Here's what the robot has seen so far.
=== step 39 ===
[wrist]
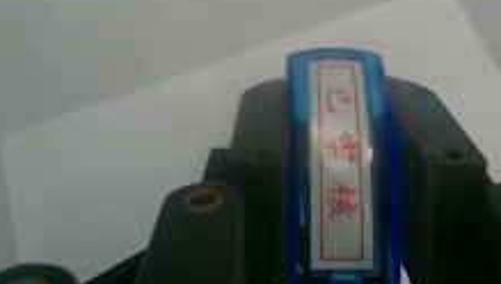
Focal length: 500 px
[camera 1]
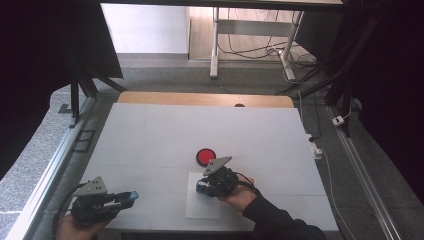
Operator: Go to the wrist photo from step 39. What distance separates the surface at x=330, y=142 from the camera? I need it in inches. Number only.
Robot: 3.3
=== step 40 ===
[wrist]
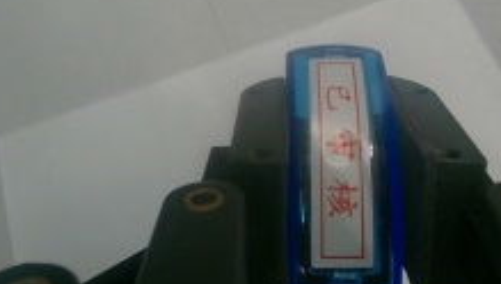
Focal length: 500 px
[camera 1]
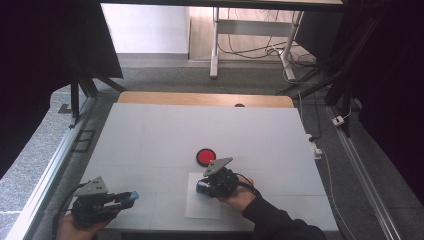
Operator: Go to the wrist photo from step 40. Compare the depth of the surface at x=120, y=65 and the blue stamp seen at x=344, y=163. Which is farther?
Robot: surface at x=120, y=65
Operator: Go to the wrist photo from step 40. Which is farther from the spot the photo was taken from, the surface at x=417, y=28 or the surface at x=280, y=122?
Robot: surface at x=417, y=28
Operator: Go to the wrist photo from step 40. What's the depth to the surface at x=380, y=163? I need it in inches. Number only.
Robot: 3.3
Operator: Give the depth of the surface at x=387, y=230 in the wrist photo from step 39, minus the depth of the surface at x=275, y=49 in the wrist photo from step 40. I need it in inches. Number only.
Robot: -2.8
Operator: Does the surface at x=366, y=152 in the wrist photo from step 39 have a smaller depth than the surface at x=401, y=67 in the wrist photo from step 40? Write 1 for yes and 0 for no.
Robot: 1
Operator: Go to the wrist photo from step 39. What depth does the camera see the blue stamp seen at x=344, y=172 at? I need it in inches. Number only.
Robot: 3.3
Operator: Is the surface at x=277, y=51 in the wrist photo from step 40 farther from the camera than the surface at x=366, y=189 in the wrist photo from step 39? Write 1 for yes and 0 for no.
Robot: 1
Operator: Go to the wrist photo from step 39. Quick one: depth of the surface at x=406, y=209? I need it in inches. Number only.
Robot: 3.2
